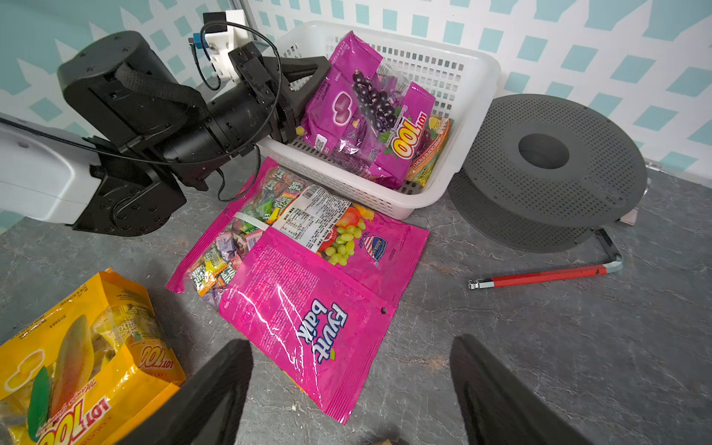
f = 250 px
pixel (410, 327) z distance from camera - 28.7 cm
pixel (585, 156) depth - 29.9 cm
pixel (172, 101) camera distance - 22.0 cm
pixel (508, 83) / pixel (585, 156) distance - 19.7 cm
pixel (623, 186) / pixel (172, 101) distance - 46.6 cm
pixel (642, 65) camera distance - 32.6 cm
